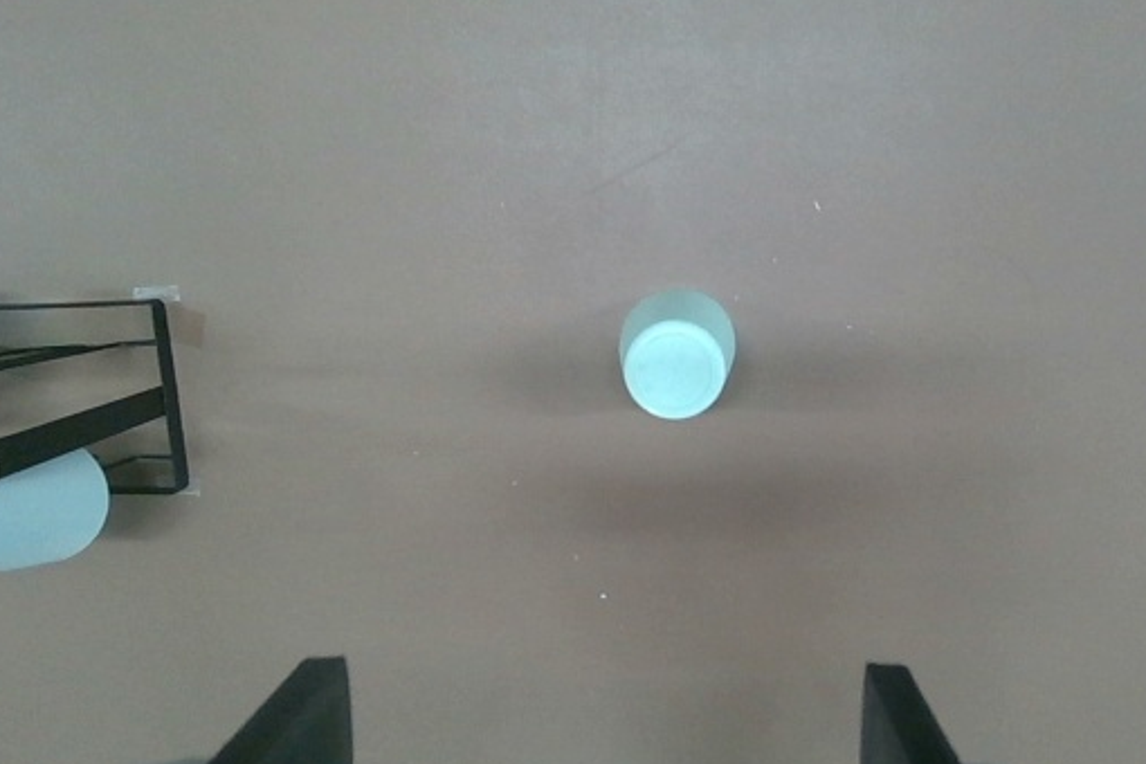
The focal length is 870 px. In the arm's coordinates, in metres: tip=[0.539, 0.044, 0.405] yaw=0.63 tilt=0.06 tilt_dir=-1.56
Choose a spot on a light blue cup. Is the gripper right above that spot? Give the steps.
Light blue cup: pixel (679, 340)
Spot straight below the gripper: (667, 379)
Offset right in the picture ~ 0.006 m
Offset up in the picture ~ 0.022 m
Picture right, in the arm's axes = (cos(yaw), sin(yaw)) = (cos(0.63), sin(0.63)) = (0.808, 0.589)
Picture up, in the arm's axes = (-sin(yaw), cos(yaw)) = (-0.589, 0.808)
Move = offset right * picture right + offset up * picture up = 0.006 * (0.808, 0.589) + 0.022 * (-0.589, 0.808) = (-0.008, 0.021) m
New position = tip + move = (0.539, 0.044) + (-0.008, 0.021) = (0.531, 0.065) m
Distance to move = sqrt((-0.008)**2 + 0.021**2) = 0.022 m
Lined up (within 0.02 m)? 0.022 >= 0.02, so no
